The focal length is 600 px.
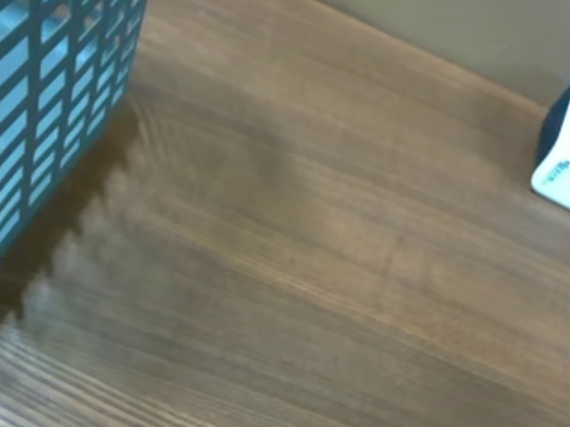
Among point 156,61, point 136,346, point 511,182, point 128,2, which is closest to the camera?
point 128,2

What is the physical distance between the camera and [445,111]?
25.43 inches

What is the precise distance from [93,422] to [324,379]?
0.517 ft

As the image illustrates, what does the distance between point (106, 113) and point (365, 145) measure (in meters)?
0.247

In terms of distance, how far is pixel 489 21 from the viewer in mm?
662

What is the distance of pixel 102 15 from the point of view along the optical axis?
1.110 feet

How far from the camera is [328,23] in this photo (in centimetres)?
68.4

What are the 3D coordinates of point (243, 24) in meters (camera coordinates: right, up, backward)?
(-0.043, 0.196, -0.638)

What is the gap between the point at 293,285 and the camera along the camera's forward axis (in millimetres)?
460

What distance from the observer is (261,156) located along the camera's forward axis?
53.3 cm

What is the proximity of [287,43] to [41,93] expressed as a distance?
1.223ft

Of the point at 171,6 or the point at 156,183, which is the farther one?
the point at 171,6

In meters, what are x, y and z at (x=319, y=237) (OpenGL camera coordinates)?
(0.028, -0.020, -0.497)

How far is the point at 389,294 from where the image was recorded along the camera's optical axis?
0.481 m

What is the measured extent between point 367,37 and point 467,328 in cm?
36.0

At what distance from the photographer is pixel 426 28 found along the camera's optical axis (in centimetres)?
69.1

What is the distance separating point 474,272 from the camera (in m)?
0.521

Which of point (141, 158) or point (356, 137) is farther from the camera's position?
point (356, 137)

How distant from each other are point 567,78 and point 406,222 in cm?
30.2

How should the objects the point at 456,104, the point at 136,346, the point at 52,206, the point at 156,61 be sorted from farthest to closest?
1. the point at 456,104
2. the point at 156,61
3. the point at 52,206
4. the point at 136,346

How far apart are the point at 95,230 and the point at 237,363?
144mm

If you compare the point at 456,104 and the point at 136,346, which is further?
the point at 456,104

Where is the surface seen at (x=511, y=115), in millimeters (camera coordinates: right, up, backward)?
(254, 109, -679)
